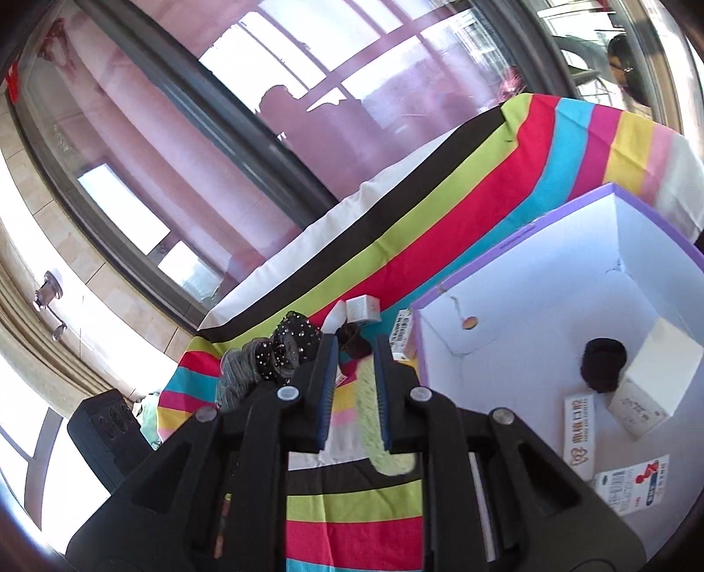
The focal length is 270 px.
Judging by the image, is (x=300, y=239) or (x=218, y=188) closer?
(x=300, y=239)

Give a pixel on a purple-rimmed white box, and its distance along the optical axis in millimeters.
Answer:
(506, 246), 214 millimeters

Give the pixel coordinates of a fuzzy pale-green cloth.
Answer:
(374, 418)

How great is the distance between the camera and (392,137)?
1.646 ft

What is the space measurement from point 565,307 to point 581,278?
1.49 inches

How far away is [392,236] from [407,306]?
0.113 m

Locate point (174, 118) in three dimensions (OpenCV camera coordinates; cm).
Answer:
(-44.1, -37.8, 46.0)

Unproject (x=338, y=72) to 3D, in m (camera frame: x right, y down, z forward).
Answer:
(-0.035, -0.379, 0.403)

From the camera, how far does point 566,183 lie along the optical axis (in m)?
0.247

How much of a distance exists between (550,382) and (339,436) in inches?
10.80

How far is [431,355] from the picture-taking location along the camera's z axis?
216 mm

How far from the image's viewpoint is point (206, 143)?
1.666ft

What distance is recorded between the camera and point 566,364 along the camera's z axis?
0.645 ft

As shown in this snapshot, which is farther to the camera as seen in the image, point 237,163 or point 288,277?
point 288,277

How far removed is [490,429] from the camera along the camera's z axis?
6.2 cm

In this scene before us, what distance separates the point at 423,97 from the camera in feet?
1.479

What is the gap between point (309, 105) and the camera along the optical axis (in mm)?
436

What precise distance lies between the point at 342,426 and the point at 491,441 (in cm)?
32.8

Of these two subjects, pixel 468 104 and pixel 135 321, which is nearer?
pixel 468 104
